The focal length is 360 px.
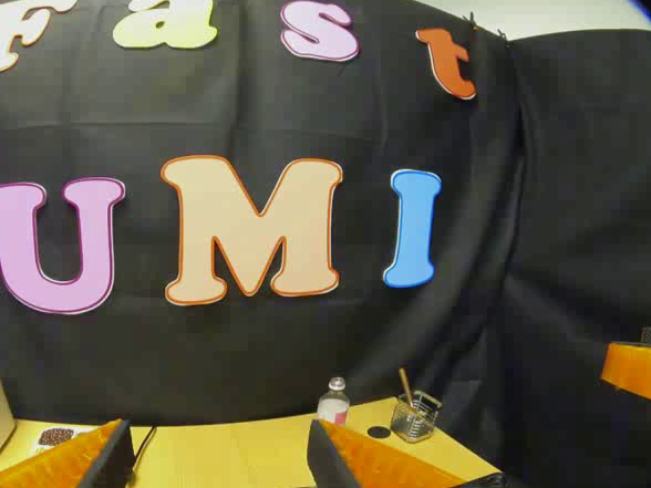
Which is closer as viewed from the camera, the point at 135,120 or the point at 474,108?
the point at 135,120

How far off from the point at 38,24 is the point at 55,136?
389 mm

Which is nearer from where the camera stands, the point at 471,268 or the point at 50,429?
the point at 50,429

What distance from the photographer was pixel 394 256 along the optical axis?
30.26 inches

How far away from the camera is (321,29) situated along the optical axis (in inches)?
27.63

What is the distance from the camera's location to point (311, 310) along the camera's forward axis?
0.70 metres

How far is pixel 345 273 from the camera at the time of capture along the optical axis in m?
0.72

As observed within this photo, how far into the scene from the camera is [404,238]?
76.9cm

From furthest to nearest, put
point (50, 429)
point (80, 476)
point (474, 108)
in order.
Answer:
point (474, 108), point (50, 429), point (80, 476)

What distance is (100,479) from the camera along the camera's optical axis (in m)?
0.07

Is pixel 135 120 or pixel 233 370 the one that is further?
pixel 233 370

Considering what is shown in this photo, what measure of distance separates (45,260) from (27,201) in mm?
136

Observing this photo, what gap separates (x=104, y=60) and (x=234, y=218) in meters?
0.48

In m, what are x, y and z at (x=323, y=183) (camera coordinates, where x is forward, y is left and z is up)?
(0.682, 0.000, 0.133)

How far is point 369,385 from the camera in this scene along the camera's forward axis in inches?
30.45

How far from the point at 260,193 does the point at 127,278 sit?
0.991ft

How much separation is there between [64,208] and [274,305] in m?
0.45

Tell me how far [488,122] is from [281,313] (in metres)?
0.75

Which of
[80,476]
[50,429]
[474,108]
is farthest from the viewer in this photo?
[474,108]

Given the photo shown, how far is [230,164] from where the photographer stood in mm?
618

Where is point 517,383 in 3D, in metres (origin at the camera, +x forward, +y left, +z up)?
(0.788, -0.549, -0.392)

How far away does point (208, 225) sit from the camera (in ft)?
1.97

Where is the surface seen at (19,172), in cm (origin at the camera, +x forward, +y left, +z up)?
(47.0, 55.7, 17.4)
